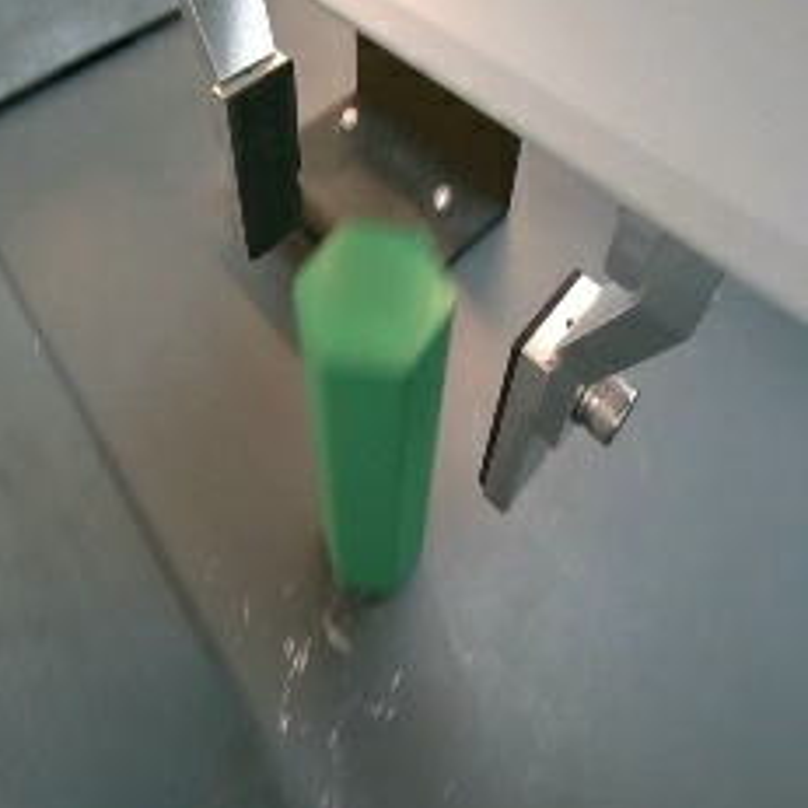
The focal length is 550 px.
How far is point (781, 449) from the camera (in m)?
0.228
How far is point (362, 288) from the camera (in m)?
0.136
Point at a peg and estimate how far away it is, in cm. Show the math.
Location: (379, 414)
Edge pixels: (313, 409), (438, 409)
Span in pixels = 438 − 313 = 125 px
True span ≈ 3.4 cm
Distance = focal length × true span / span in pixels = 550 × 3.4 / 125 = 15.0 cm
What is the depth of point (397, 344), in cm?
12.8
